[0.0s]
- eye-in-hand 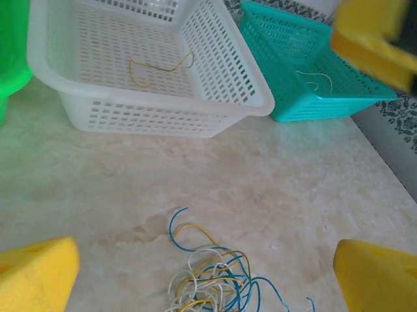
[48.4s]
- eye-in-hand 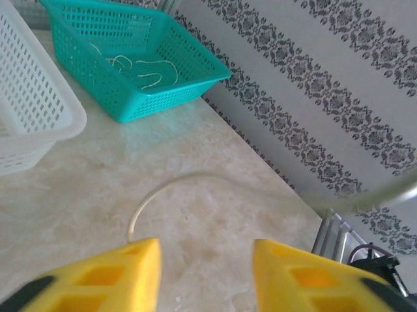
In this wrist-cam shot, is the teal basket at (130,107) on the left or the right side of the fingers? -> left
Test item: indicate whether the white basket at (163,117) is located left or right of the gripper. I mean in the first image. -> left
